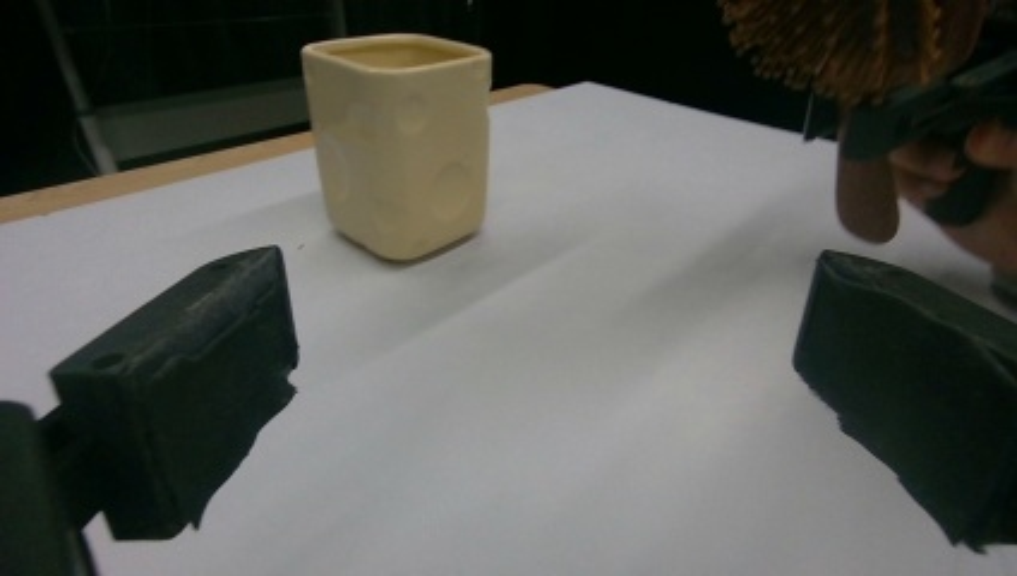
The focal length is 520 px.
width (the cup at (396, 85)) (cm) ... 9.7
the cup at (396, 85) observed depth (cm) ... 24.4
d(the brown wooden hairbrush at (850, 49), the cup at (396, 85)) (cm) ... 18.2
the cup at (396, 85) major axis length (cm) ... 13.8
the brown wooden hairbrush at (850, 49) camera distance (cm) ... 17.4
